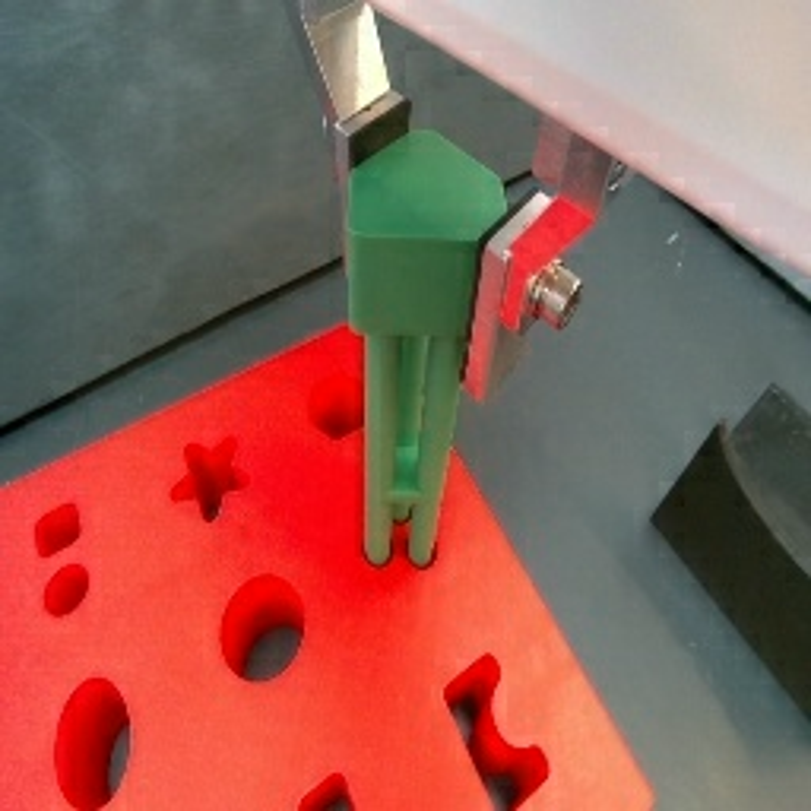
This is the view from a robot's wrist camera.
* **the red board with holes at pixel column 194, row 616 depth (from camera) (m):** 0.211
